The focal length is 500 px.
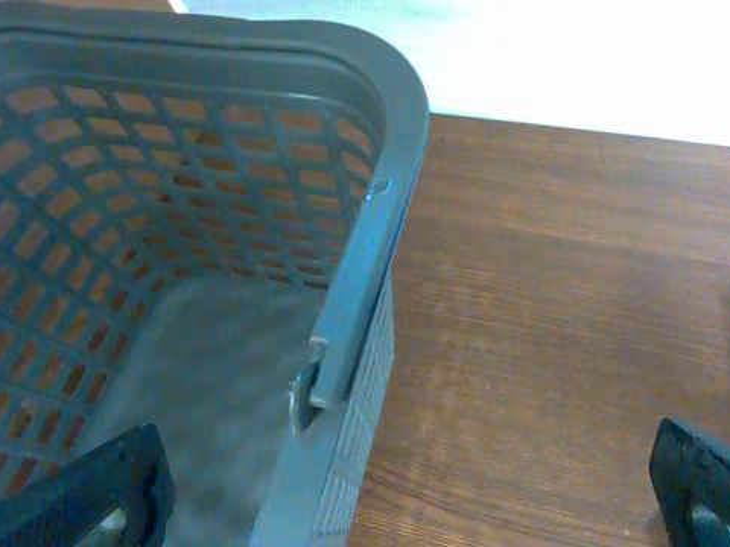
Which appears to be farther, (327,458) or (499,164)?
(499,164)

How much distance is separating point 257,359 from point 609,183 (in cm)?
38.9

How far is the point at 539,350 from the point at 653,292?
0.121 m

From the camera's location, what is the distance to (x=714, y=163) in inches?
18.92

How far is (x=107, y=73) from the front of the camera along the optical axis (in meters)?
0.285

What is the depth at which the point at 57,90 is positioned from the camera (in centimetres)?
30.5

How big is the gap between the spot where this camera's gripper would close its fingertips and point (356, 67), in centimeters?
18.0

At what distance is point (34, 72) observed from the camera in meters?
0.298

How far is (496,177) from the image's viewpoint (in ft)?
1.719

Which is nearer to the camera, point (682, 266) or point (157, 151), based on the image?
point (157, 151)

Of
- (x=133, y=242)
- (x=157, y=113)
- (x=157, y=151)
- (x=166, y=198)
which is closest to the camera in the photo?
(x=157, y=113)

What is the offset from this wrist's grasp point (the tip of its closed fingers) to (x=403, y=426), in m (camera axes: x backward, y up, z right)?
(-0.322, -0.095, 0.025)

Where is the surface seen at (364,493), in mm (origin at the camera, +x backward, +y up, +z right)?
(-396, -176, 0)

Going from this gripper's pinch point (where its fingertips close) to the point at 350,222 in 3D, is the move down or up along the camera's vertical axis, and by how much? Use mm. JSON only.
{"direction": "up", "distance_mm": 67}

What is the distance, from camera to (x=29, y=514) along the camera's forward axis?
69 mm

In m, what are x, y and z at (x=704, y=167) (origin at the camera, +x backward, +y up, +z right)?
(-0.481, 0.111, 0.355)

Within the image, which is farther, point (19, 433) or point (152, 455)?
point (19, 433)

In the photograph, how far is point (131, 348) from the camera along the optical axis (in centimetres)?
44.3

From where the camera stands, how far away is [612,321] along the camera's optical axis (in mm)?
424

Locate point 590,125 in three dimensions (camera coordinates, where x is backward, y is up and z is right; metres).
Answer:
(-0.532, 0.167, 0.254)

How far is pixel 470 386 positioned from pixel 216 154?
27.3 centimetres

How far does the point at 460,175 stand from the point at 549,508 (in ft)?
1.103

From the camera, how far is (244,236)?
1.303ft

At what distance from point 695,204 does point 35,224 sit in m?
0.565

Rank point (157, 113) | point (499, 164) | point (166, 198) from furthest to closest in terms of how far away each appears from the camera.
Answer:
point (499, 164) → point (166, 198) → point (157, 113)

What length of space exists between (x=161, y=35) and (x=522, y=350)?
13.80 inches

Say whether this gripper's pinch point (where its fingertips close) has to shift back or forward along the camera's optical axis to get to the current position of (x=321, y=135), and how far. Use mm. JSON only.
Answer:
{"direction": "forward", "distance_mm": 174}
